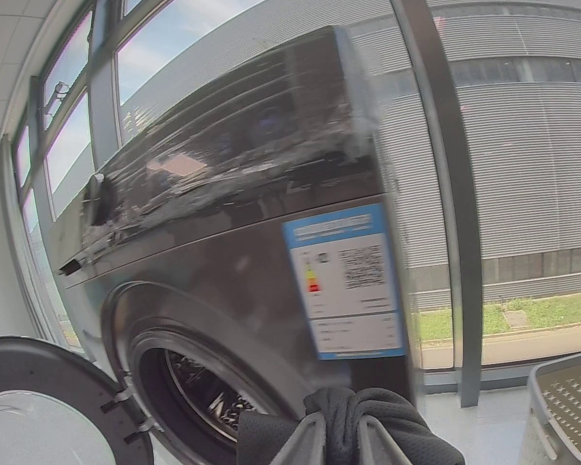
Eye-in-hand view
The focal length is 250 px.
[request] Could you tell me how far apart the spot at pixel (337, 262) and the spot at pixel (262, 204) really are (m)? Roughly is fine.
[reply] They're about 0.07m apart.
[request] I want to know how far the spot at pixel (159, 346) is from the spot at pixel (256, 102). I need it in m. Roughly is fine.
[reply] About 0.29m apart.
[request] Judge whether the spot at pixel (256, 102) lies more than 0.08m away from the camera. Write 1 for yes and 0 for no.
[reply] 1
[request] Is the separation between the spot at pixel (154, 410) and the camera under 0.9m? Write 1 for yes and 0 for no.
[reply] 1
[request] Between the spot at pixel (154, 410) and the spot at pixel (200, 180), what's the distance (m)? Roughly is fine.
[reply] I'd say 0.43m.
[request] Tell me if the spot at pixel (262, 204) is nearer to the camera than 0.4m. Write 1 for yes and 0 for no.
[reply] 1
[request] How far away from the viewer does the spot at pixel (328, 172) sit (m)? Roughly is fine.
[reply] About 0.15m.
